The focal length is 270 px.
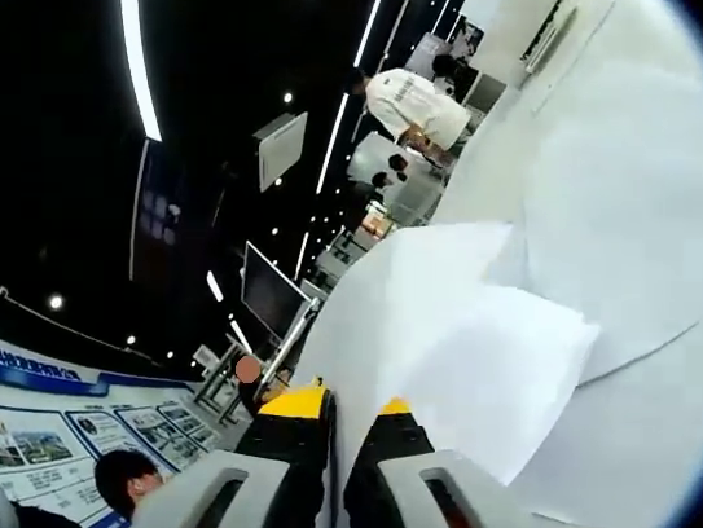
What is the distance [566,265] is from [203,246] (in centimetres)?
84.9

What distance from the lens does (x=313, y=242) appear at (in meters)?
5.633

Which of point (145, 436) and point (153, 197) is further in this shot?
point (145, 436)

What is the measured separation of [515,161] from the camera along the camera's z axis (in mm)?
322

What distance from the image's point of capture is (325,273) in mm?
5583

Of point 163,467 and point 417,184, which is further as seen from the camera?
point 417,184

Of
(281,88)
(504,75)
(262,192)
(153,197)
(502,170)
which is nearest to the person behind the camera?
(502,170)

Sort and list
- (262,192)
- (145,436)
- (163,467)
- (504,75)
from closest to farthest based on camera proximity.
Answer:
(504,75), (163,467), (145,436), (262,192)

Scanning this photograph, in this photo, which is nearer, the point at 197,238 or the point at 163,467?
the point at 197,238

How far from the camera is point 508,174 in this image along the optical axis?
332 millimetres

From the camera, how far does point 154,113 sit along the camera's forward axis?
1258mm

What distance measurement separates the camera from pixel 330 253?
550.2 cm

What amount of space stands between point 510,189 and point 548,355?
0.836ft

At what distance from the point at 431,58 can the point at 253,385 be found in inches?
148.94

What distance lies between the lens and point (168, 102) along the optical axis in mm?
1643

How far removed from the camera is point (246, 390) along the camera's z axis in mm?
2046

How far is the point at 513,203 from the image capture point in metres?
0.265

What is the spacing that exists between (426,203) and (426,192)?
0.465ft

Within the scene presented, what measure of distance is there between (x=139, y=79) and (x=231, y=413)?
4.918 m

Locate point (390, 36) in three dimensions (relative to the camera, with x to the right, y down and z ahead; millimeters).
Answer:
(829, -4276, 3788)

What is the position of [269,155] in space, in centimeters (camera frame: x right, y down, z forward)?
(-98.5, -133.4, 306.1)

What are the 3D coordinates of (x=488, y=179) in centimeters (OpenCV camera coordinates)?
(24.1, -14.6, 41.7)

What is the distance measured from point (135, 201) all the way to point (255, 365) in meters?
1.815
